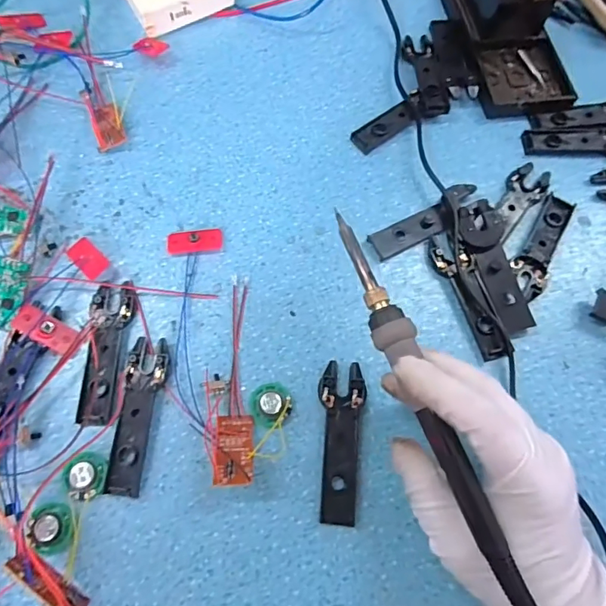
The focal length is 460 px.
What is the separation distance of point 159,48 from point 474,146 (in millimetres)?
278

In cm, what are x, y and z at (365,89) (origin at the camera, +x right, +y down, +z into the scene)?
(5.2, -18.0, 38.6)

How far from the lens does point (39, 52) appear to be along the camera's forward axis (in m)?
0.373

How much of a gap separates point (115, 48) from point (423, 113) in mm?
270

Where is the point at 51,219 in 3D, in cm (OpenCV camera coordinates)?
(-18.6, -6.2, 32.7)

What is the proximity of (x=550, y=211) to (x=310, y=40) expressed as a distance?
0.249 metres

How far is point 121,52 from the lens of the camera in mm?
382

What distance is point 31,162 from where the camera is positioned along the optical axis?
343 mm

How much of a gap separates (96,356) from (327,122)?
0.252m

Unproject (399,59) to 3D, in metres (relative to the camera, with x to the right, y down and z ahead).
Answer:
(0.083, -0.212, 0.397)

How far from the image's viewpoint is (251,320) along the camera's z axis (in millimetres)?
310

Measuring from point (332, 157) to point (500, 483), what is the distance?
0.831 feet

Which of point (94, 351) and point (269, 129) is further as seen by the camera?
point (269, 129)

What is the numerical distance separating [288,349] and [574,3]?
42.1 cm

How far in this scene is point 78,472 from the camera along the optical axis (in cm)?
26.2

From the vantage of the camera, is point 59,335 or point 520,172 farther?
point 520,172

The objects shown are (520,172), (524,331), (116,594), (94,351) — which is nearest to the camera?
(116,594)

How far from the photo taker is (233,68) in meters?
0.388

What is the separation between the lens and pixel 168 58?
15.17 inches

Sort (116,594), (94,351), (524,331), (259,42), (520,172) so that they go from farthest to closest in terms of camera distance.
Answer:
(259,42) → (520,172) → (524,331) → (94,351) → (116,594)

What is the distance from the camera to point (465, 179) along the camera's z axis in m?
0.358

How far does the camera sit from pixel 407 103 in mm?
372

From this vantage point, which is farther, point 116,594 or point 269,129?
point 269,129
